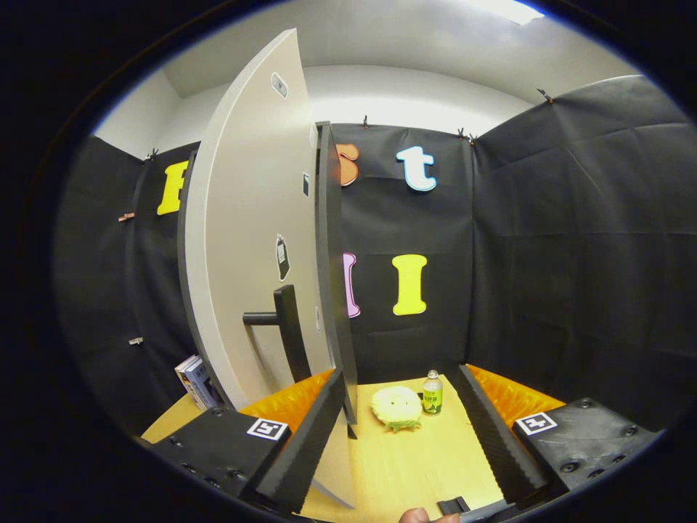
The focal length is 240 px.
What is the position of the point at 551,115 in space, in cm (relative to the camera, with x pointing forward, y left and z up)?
(45.7, -67.9, 64.6)

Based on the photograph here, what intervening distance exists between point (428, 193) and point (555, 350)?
0.947 meters

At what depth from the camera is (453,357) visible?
105.4cm

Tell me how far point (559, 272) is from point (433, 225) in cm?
60.5

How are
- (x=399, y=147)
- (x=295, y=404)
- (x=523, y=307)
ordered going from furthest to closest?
1. (x=399, y=147)
2. (x=523, y=307)
3. (x=295, y=404)

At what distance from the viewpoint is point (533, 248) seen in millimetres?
689

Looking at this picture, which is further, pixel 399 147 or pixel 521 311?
pixel 399 147

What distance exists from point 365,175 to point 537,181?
0.730 metres

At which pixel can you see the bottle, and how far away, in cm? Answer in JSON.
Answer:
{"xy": [433, 394], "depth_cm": 57.5}

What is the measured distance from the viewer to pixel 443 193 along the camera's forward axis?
3.382 ft

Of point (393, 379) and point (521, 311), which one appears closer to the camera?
point (521, 311)

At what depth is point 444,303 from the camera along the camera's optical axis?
1.045 meters

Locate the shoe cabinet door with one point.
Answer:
(250, 240)

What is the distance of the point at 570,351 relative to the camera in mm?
473

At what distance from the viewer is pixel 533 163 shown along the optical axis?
630 millimetres

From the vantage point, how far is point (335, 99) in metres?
1.052

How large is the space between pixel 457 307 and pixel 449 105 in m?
1.361

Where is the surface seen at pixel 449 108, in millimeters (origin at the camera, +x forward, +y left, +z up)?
(1050, -525, 1070)

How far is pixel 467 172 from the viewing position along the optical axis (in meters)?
1.033

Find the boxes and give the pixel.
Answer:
(195, 381)
